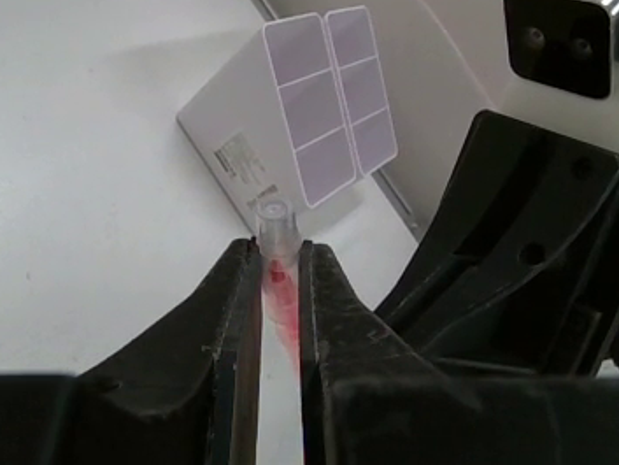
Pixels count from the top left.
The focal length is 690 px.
The depth of the point at (239, 258) is 13.0 centimetres.
The depth of the point at (562, 262) is 22.0 centimetres.
The depth of the point at (560, 50) is 22.6 centimetres.
The depth of the point at (262, 160) is 59.1 centimetres.
The depth of the point at (195, 346) is 8.9 centimetres.
